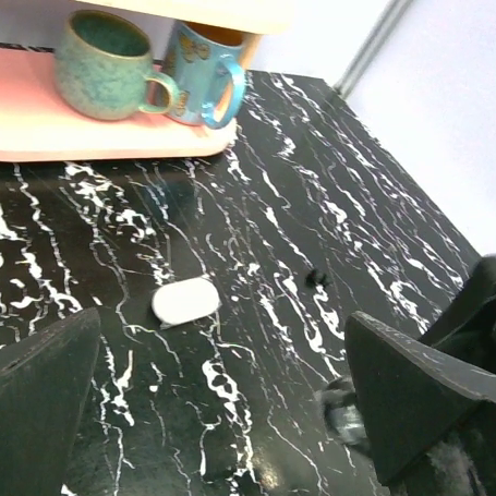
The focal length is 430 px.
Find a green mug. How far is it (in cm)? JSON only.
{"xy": [105, 70], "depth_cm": 43.7}
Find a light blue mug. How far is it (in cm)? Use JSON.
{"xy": [204, 51], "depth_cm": 47.7}
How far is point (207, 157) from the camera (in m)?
0.583
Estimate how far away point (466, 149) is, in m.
0.773
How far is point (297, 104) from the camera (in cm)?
79.3
